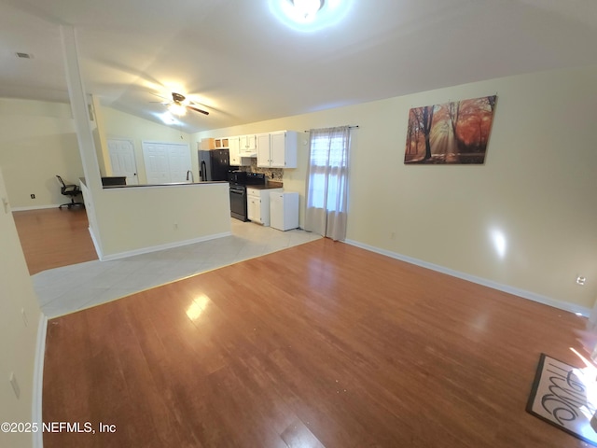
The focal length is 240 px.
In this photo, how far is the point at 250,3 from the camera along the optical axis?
7.09 feet

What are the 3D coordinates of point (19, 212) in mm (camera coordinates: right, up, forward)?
(-7416, 310, 6266)

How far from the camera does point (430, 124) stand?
315 centimetres

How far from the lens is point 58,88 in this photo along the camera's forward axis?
207 inches

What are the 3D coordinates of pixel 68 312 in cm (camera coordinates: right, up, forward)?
(-222, -85, 228)

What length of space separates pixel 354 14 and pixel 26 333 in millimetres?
3529

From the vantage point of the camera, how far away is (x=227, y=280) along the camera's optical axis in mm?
2953

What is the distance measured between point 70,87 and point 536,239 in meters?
5.68

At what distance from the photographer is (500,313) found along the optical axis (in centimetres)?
245

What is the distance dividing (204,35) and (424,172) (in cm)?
327

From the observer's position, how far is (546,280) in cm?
261

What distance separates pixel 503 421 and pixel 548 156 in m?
2.56

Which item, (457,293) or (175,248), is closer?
(457,293)

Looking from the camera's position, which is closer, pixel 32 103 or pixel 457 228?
pixel 457 228

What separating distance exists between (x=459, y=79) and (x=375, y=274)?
2565mm

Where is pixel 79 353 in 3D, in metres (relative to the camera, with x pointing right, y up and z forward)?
(-1.67, -0.99, 1.80)

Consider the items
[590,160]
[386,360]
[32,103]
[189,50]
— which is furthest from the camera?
[32,103]

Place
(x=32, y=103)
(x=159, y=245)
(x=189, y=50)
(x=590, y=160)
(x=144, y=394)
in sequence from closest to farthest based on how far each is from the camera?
(x=144, y=394)
(x=590, y=160)
(x=189, y=50)
(x=159, y=245)
(x=32, y=103)

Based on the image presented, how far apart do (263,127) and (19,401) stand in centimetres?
552

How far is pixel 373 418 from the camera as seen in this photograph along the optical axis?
1408 mm

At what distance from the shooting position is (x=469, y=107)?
2.81 m

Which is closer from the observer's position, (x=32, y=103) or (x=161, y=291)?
(x=161, y=291)

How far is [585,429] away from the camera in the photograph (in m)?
1.38
